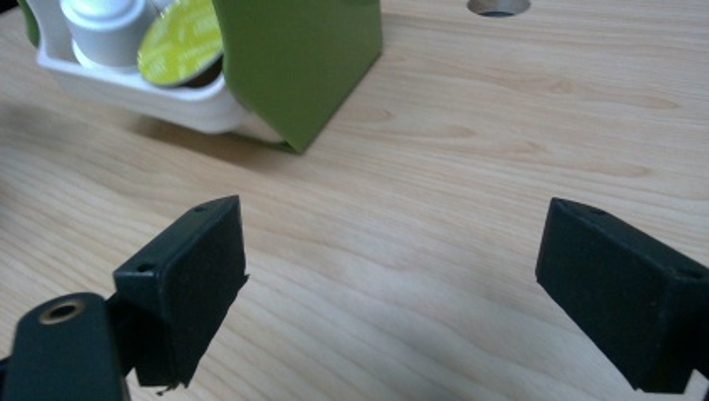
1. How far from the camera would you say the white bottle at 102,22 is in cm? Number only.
17
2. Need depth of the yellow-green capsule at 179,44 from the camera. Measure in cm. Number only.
15
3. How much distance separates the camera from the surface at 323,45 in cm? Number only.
20
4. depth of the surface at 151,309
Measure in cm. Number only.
6
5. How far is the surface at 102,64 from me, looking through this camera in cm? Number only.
19
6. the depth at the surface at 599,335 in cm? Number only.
7
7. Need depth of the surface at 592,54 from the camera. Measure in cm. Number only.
24
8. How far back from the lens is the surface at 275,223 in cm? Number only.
18
